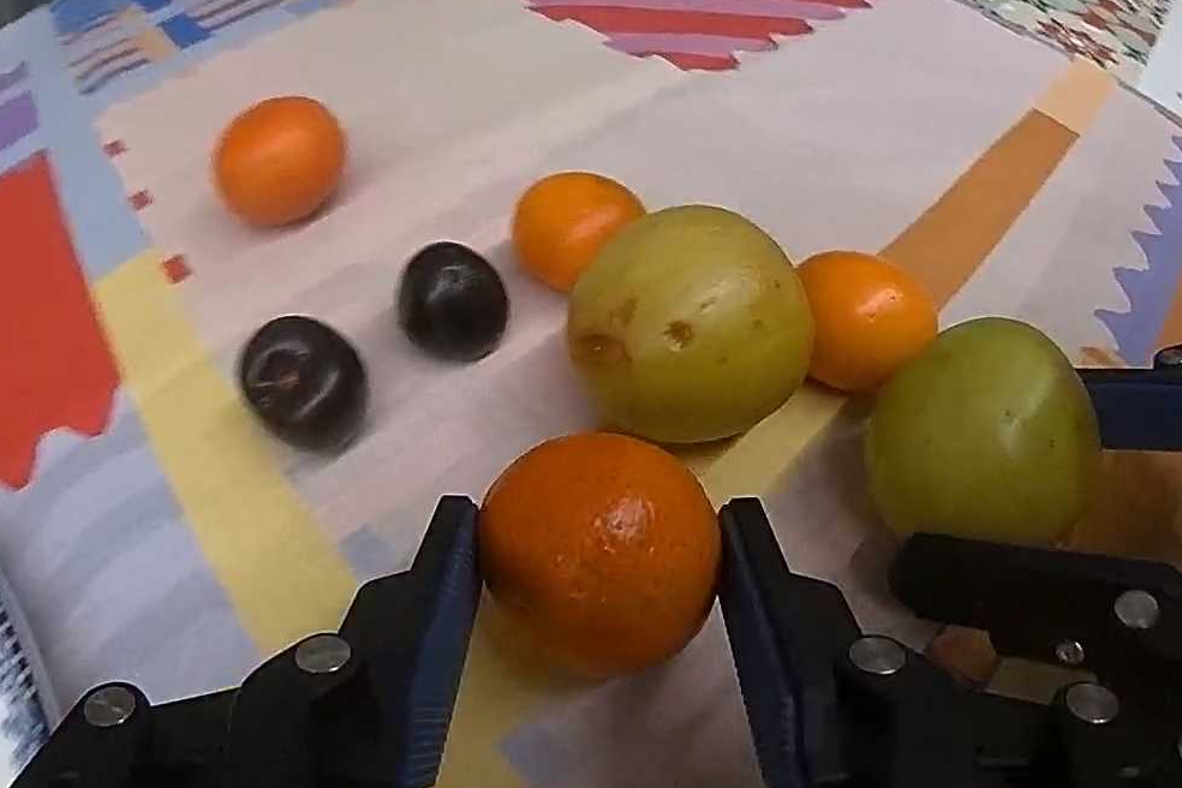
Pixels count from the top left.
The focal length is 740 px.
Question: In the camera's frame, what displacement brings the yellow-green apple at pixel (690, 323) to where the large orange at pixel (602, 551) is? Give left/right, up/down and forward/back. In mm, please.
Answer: Left by 15 millimetres; down by 33 millimetres; back by 25 millimetres

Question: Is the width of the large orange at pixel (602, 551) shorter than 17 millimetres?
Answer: Nope

